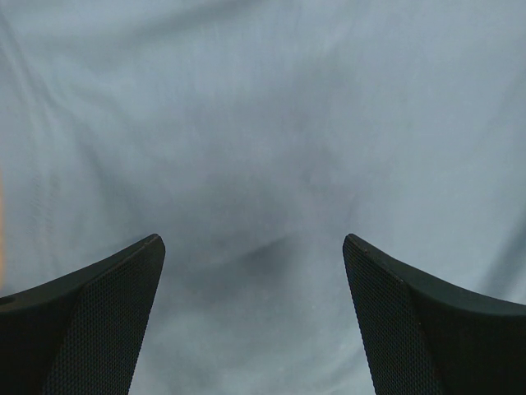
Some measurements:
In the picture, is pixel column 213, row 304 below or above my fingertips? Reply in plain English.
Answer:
In the picture, pixel column 213, row 304 is below the fingertips.
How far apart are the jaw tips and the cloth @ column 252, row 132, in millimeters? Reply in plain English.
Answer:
Measured at the fingertips, my distance to the cloth @ column 252, row 132 is 60 mm.
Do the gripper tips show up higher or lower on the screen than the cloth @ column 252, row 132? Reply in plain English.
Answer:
The gripper tips are lower in the picture.
